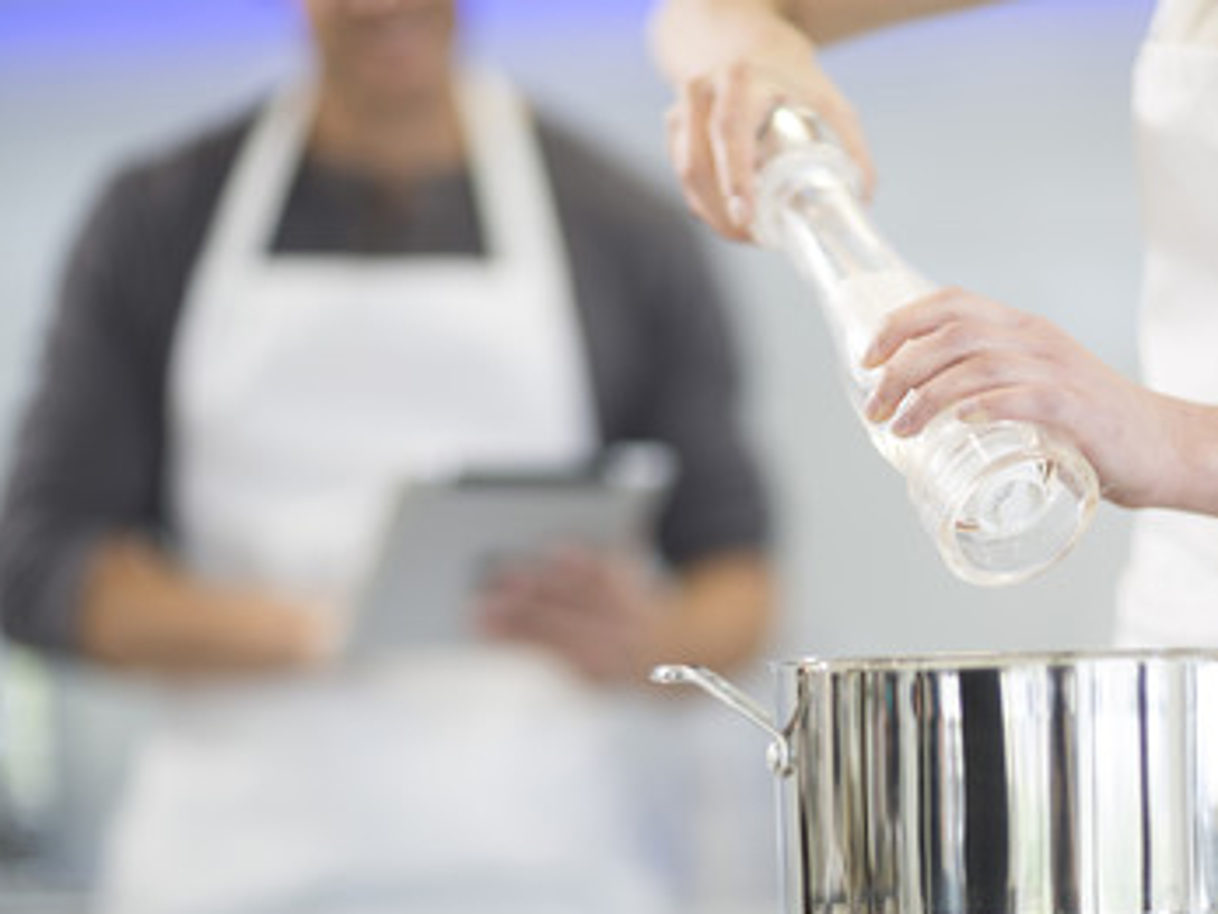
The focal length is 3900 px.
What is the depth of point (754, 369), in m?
2.962
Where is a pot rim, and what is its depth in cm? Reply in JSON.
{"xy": [1058, 660], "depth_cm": 135.8}
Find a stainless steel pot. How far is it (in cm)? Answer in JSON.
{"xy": [1062, 803], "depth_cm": 136.6}
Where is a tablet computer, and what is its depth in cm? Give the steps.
Location: (484, 541)
Edges: (351, 614), (666, 471)
Apparent span = sqrt((666 - 351)^2 + (614 - 471)^2) = 346 px
Real span: about 24.7 cm
Distance from the camera = focal length * real span / apparent span = 3900 * 24.7 / 346 = 278.4 cm
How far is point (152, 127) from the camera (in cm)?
304.6
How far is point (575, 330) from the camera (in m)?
2.948
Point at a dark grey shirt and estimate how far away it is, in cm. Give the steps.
Location: (334, 211)
Edges: (33, 393), (719, 309)
Apparent span = sqrt((719 - 33)^2 + (393 - 309)^2) = 691 px
Real span: about 52.1 cm
Distance from the camera = focal length * real span / apparent span = 3900 * 52.1 / 691 = 294.1 cm
